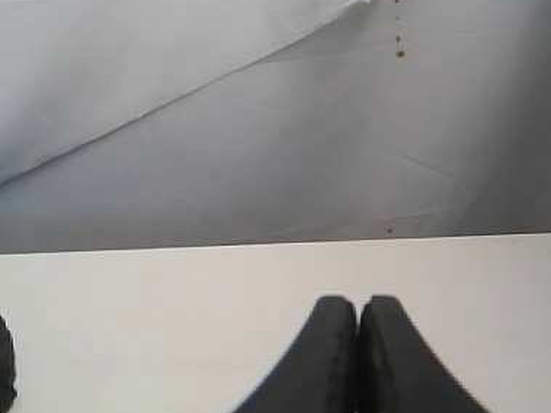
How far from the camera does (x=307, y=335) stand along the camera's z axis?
0.332ft

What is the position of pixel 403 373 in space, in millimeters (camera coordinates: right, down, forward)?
(16, 21, 89)

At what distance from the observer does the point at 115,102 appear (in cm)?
94.4

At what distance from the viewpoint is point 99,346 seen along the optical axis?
57.0 centimetres

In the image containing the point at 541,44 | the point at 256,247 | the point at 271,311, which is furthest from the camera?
the point at 541,44

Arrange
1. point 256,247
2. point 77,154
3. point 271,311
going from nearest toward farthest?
point 271,311, point 256,247, point 77,154

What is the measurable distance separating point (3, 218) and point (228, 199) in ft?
0.994

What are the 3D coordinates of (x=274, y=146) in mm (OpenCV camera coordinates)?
(-2, -81, 964)

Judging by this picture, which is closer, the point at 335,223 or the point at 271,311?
the point at 271,311

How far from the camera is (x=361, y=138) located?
0.954 metres

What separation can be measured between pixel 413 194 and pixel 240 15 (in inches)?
13.13

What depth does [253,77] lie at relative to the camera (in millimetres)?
928

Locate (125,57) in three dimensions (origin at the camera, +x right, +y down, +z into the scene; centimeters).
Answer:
(-18.6, -18.7, 92.0)

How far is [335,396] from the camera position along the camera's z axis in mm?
84

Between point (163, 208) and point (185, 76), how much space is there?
0.624ft

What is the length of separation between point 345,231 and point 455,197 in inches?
6.40

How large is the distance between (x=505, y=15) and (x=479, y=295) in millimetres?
447

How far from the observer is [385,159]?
96.4 centimetres

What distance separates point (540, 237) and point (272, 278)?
0.887 ft

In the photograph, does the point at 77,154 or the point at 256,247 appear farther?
the point at 77,154

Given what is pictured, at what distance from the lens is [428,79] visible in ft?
3.016

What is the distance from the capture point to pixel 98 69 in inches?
36.50

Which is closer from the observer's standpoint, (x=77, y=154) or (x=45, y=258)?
(x=45, y=258)
